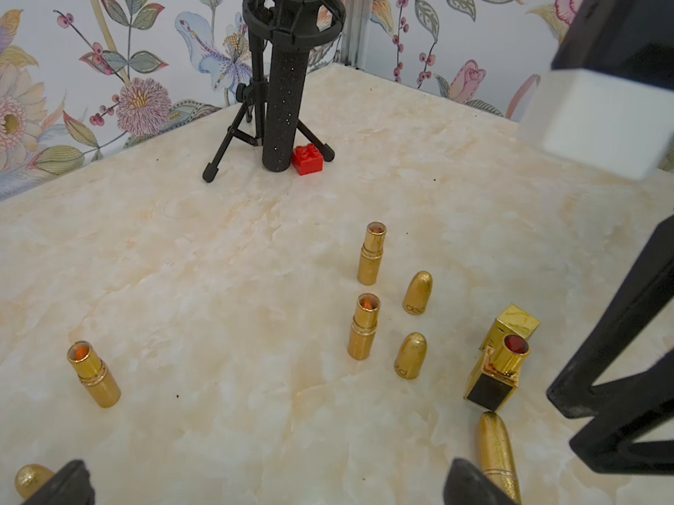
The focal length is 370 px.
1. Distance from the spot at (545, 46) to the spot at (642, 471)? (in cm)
Approximately 65 centimetres.
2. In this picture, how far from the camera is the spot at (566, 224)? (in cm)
Approximately 46 centimetres.
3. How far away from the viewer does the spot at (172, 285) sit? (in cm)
Approximately 35 centimetres.
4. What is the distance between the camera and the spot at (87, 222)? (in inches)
Approximately 16 inches.
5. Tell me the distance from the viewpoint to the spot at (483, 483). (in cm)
Approximately 9 centimetres.
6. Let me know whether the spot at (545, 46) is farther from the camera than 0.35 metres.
Yep.
